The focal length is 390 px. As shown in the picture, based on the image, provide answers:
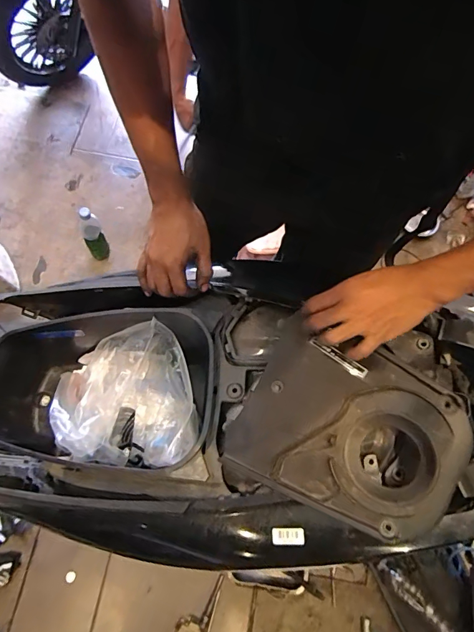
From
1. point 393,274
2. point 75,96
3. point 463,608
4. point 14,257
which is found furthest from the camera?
point 75,96

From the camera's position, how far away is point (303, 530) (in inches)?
16.71

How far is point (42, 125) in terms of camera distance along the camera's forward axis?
1.598 meters

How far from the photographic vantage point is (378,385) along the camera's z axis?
0.422 m

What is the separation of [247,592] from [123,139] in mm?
1626

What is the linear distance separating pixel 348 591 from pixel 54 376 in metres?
0.970

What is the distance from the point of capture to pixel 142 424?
57.4 cm

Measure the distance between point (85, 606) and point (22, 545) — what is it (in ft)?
0.799

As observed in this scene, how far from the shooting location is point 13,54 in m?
1.402

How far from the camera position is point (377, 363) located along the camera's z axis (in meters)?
0.429

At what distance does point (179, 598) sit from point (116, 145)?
157.4 cm

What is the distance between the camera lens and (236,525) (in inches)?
17.23

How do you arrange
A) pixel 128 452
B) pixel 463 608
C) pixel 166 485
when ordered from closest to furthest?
pixel 166 485 < pixel 128 452 < pixel 463 608

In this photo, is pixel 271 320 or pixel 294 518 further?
pixel 271 320

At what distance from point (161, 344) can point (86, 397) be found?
126 mm

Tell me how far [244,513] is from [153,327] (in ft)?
0.871

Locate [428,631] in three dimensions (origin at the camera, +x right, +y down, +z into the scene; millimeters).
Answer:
(500, 823, 1020)

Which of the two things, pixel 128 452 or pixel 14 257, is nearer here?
pixel 128 452

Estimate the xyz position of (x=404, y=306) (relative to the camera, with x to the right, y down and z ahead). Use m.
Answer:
(0.174, -0.010, 0.407)

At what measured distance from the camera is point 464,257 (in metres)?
0.374

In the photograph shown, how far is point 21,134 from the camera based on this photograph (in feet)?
5.175

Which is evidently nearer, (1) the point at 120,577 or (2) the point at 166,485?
(2) the point at 166,485

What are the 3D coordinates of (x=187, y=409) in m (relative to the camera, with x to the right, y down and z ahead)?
(-0.068, 0.129, 0.540)
